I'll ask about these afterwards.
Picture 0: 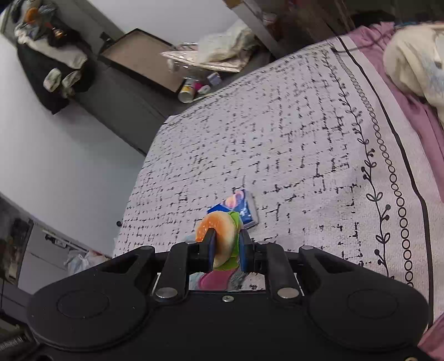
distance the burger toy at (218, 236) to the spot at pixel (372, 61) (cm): 42
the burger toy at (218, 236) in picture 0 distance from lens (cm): 13
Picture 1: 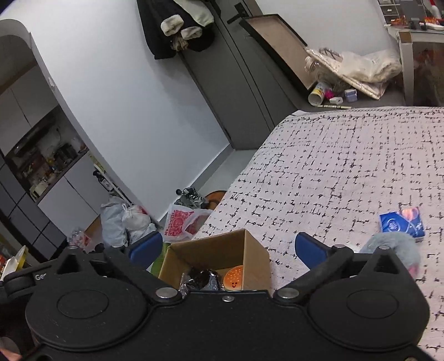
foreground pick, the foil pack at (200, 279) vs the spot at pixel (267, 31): foil pack at (200, 279)
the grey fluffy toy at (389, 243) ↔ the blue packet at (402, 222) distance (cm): 7
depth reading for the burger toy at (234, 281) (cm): 29
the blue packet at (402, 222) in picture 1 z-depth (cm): 22
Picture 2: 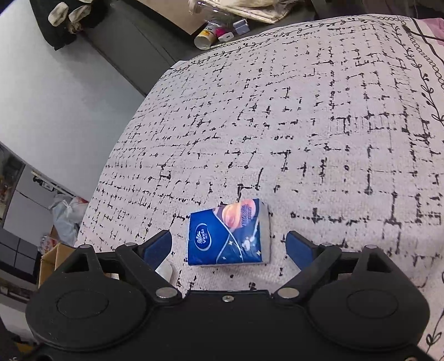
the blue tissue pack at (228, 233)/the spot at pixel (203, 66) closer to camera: blue tissue pack at (228, 233)
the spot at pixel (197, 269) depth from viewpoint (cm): 19
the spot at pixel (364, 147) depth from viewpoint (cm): 15
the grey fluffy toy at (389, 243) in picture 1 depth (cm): 18
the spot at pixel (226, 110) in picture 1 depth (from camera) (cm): 156
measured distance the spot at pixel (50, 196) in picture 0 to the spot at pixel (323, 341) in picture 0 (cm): 153
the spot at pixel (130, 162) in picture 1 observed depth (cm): 122
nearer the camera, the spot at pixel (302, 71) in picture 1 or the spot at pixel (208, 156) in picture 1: spot at pixel (302, 71) in picture 1
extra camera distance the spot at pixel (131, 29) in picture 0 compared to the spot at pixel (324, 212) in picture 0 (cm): 59
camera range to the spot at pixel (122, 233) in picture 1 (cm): 131
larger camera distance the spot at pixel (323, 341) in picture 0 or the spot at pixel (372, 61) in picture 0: spot at pixel (372, 61) in picture 0
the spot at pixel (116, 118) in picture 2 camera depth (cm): 130
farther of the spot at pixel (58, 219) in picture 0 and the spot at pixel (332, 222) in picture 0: spot at pixel (58, 219) in picture 0
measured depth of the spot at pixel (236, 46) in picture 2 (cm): 39
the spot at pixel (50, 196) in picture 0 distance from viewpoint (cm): 99
